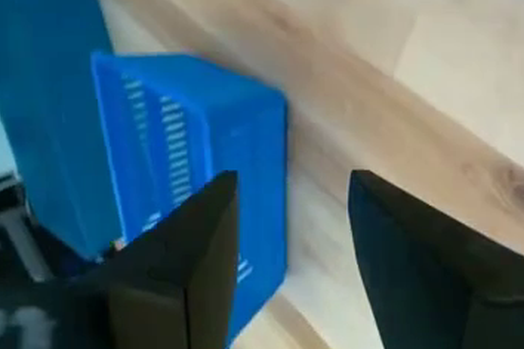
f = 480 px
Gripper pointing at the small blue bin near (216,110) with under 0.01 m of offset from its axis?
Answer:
No
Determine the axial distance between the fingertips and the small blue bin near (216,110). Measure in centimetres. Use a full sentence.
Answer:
The forward offset of the small blue bin near (216,110) from the gripper's fingertips along the approach axis is 9.4 cm.
